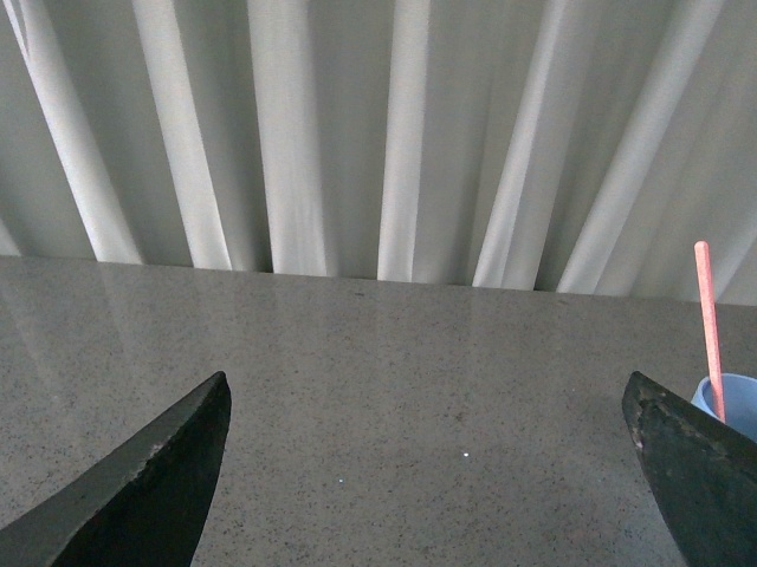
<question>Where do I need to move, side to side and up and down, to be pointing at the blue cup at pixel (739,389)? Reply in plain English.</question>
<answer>To face the blue cup at pixel (739,389) head-on, the hand should translate 280 millimeters to the right and 185 millimeters down.</answer>
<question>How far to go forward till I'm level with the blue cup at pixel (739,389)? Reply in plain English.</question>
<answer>The approach-axis offset between the TCP and the blue cup at pixel (739,389) is 205 millimeters.</answer>
